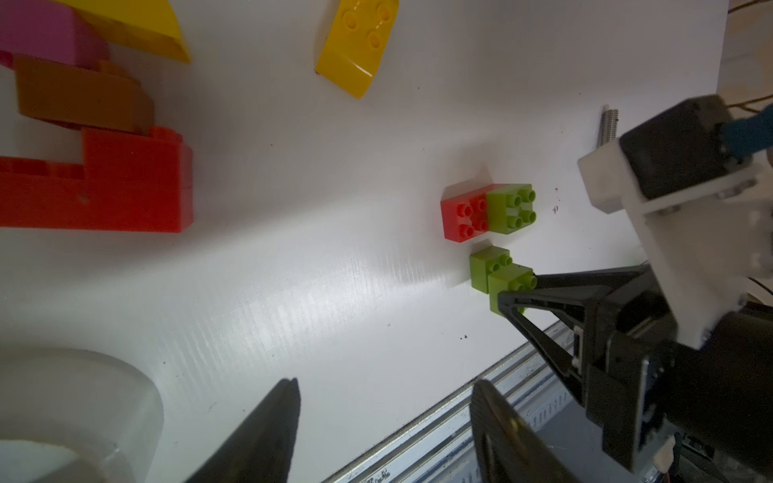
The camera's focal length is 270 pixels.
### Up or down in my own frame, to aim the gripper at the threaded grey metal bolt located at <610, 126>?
Up.

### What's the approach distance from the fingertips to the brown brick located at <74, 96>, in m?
0.052 meters.

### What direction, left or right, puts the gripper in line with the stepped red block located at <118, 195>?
Left.

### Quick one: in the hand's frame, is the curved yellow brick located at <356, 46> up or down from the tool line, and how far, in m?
Up: 0.112 meters.

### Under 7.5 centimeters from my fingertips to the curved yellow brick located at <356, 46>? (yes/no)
No.

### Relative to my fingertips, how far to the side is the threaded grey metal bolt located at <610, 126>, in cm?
Right: 24.7 centimeters.

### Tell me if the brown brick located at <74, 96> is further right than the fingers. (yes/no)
No.

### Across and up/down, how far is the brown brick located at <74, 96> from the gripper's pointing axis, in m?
Left: 0.118 meters and up: 0.088 meters.

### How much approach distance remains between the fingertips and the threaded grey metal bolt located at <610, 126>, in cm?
25.6 centimeters.

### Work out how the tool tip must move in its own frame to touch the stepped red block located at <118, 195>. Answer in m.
Left: 0.111 meters, up: 0.053 meters and forward: 0.046 meters.

